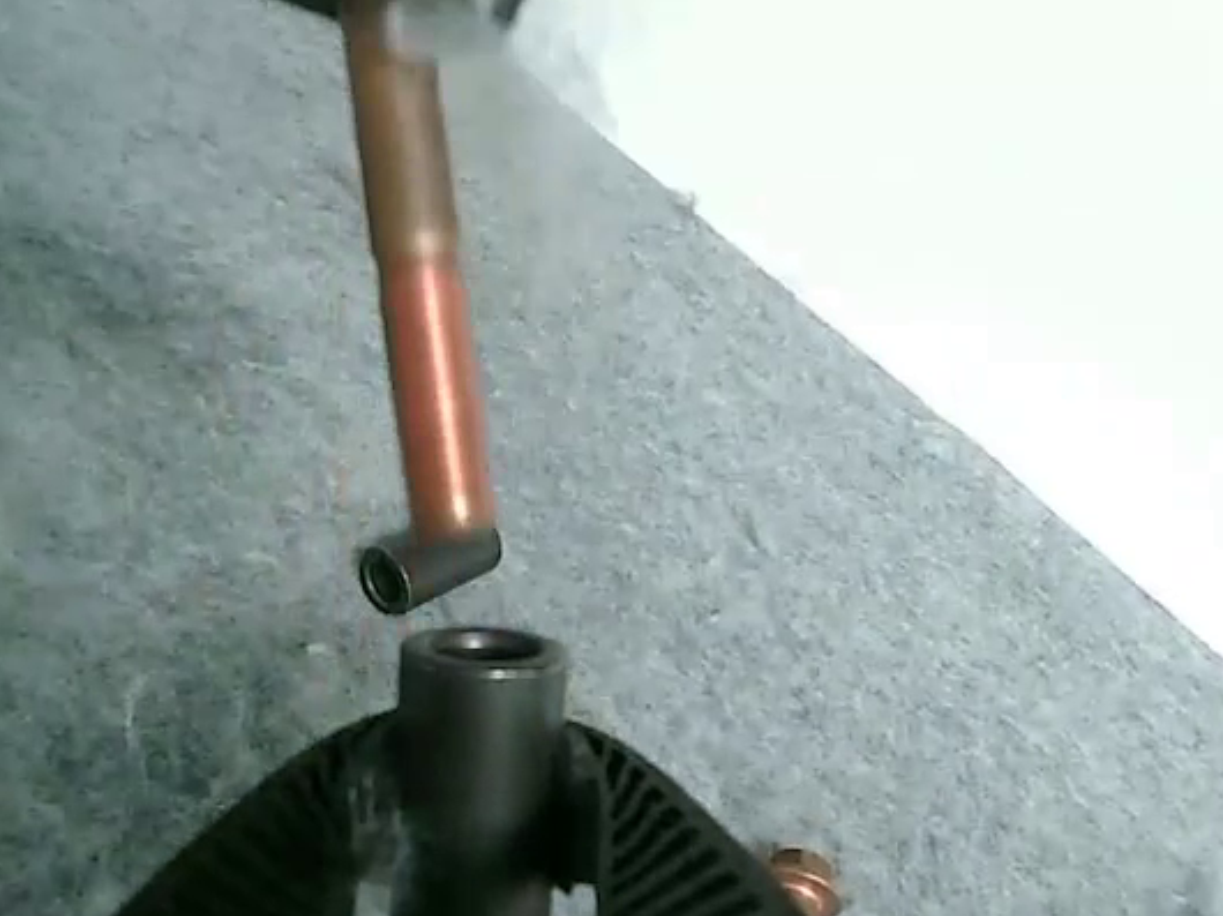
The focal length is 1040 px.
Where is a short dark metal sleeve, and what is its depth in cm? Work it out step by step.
Pixel: (478, 718)
Opposite edges: (400, 801), (550, 806)
Span in the image = √((550 − 400)² + (806 − 801)²) = 150 px
True span ≈ 1.7 cm
Depth = focal length × true span ÷ span in the image = 1040 × 1.7 ÷ 150 = 11.8 cm
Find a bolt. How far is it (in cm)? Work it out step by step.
Pixel: (808, 875)
Opposite edges: (786, 848), (836, 914)
Span in the image = √((836 − 786)² + (914 − 848)²) = 83 px
True span ≈ 1.8 cm
Depth = focal length × true span ÷ span in the image = 1040 × 1.8 ÷ 83 = 22.6 cm
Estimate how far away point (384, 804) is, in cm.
11.4
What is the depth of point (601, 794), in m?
0.11
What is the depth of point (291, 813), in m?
0.10
